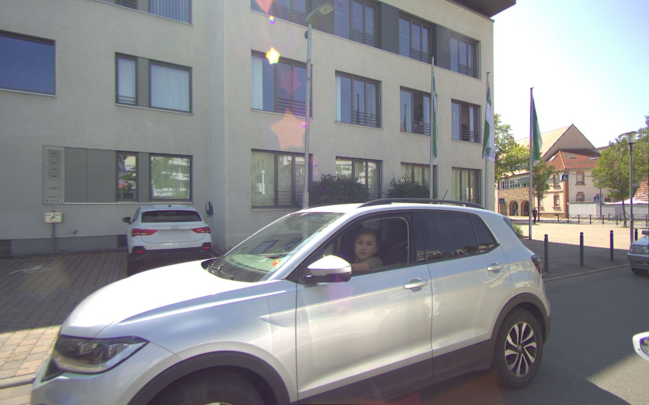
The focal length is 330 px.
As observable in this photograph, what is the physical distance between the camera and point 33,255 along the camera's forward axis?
9464 millimetres

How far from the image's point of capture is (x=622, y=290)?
241 inches

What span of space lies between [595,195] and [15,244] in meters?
56.6

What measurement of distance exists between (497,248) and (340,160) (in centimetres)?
1098

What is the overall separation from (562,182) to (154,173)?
187ft

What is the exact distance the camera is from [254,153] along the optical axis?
11.8 meters

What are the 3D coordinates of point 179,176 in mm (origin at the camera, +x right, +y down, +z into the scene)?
(-5699, -1070, 12898)

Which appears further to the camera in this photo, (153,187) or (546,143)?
(546,143)

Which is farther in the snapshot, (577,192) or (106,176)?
(577,192)

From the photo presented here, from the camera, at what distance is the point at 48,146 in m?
10.8

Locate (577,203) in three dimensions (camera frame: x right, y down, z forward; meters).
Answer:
(35.76, -0.27, 47.45)

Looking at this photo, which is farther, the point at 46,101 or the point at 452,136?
the point at 452,136

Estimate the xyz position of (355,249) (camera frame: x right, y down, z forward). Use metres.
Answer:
(0.30, 0.46, 3.55)

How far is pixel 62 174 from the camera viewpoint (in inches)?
419

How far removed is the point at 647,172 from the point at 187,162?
26.8m

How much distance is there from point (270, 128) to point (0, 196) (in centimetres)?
837

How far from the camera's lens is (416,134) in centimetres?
1518

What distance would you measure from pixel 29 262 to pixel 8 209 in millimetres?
2704

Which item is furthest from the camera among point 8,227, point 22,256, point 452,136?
point 452,136

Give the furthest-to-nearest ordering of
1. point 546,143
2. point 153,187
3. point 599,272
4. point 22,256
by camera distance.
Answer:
point 546,143, point 153,187, point 22,256, point 599,272

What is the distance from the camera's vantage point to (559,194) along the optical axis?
168ft

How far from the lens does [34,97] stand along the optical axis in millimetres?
10305

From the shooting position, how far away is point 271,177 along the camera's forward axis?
39.3ft
